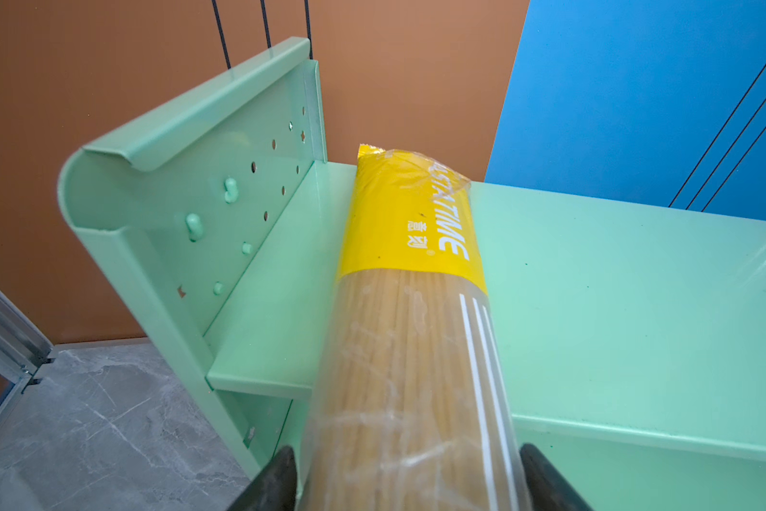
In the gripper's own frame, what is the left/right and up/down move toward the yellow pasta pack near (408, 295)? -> Move 0.1 cm to the right and 2.6 cm up.
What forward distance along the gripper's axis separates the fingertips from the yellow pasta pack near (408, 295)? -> 4.9 cm or so.
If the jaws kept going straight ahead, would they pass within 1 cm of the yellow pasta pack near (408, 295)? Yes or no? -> no
